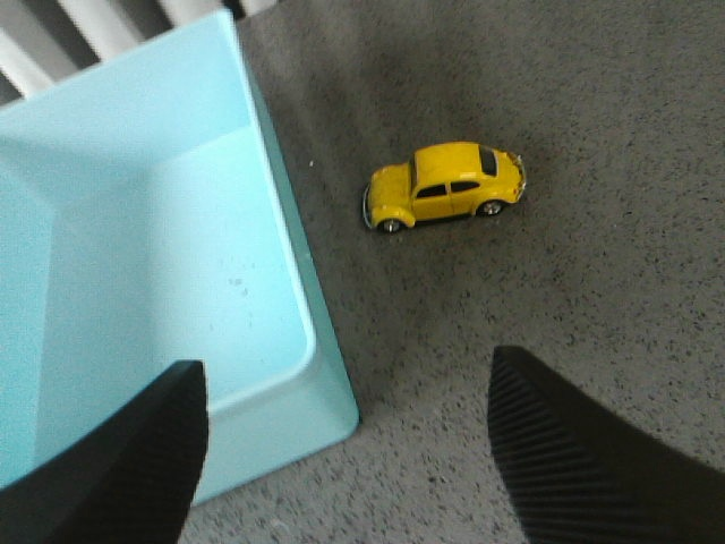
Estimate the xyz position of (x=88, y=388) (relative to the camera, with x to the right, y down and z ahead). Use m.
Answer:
(-0.191, 0.098, 0.389)

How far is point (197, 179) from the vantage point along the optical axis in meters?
0.486

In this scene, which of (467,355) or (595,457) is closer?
(595,457)

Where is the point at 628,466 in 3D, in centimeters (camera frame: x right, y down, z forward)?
(3.4, 2.8, 7.2)

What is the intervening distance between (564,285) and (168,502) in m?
0.288

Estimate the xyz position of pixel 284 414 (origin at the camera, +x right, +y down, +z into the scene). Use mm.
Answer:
(-37, 78, 259)

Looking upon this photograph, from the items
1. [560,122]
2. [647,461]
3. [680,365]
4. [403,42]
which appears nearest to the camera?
[647,461]

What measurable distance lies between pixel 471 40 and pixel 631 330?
299mm

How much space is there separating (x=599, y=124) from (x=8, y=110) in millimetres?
451

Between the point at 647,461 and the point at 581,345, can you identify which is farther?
the point at 581,345

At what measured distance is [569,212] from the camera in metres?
0.364

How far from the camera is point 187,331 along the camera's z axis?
39.3 cm

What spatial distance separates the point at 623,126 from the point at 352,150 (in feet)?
0.664

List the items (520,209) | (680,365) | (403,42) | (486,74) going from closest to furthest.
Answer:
(680,365) < (520,209) < (486,74) < (403,42)

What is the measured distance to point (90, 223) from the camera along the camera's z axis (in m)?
0.491

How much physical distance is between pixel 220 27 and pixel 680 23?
0.356 m

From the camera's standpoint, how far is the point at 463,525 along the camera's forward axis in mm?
276

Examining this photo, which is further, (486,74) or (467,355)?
(486,74)

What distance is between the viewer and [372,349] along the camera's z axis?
1.138 feet

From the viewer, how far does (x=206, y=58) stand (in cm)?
45.1

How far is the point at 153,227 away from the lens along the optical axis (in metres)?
0.466

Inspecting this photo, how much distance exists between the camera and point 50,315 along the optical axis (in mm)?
438

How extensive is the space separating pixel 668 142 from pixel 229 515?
36.0 cm
